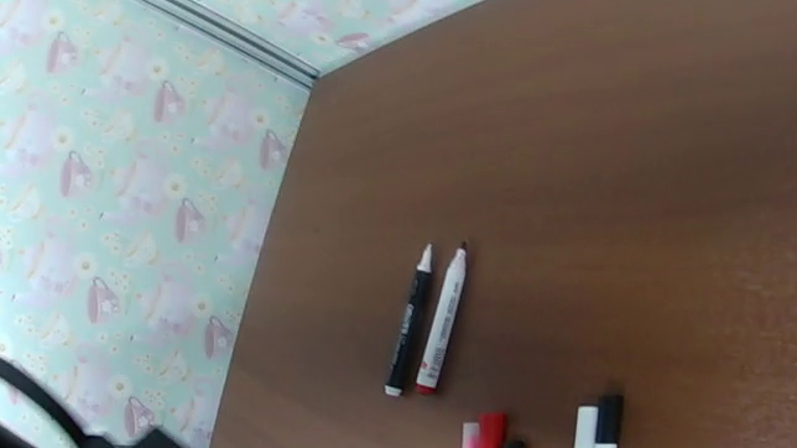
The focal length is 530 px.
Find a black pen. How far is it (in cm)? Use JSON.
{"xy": [421, 279], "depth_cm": 45.6}
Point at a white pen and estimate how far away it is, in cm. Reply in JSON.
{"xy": [449, 297], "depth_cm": 42.3}
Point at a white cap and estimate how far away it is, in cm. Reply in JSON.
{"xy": [587, 417], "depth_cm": 28.9}
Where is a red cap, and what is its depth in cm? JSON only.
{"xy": [490, 422], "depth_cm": 34.4}
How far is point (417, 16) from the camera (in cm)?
67.7
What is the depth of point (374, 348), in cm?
49.1
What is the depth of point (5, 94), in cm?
58.8
